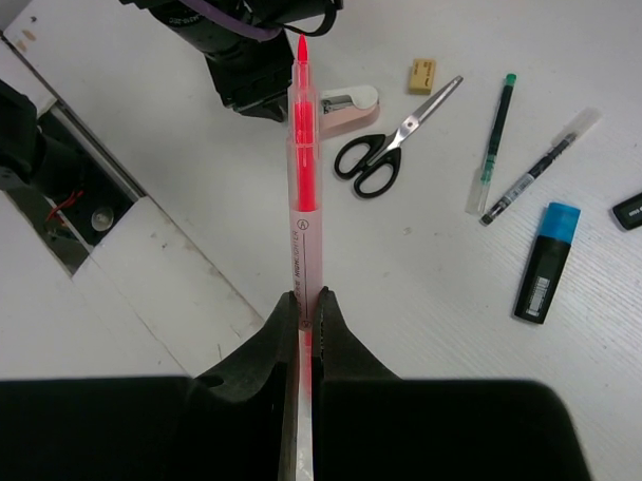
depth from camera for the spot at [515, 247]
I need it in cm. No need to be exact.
Roughly 37 cm from the viewpoint.
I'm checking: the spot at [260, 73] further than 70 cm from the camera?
No
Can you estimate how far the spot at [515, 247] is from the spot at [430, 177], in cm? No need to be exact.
Estimated: 10 cm.
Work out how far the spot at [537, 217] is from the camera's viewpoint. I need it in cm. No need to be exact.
Depth: 37 cm.
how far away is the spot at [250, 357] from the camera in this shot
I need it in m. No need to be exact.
Depth: 0.09 m.
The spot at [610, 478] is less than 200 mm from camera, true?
No
